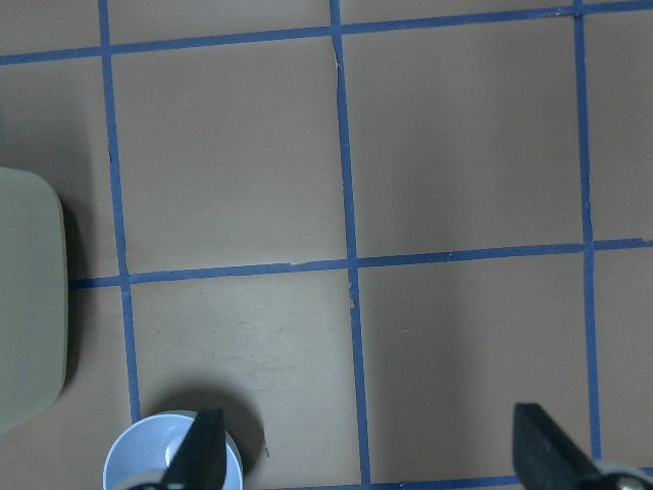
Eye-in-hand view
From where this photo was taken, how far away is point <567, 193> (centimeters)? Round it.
48cm

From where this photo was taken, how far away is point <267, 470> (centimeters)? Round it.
50cm

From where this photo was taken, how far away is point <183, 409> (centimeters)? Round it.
50cm

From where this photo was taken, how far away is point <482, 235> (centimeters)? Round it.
49cm

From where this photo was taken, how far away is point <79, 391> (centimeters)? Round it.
51cm

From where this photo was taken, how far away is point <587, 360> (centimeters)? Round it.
49cm

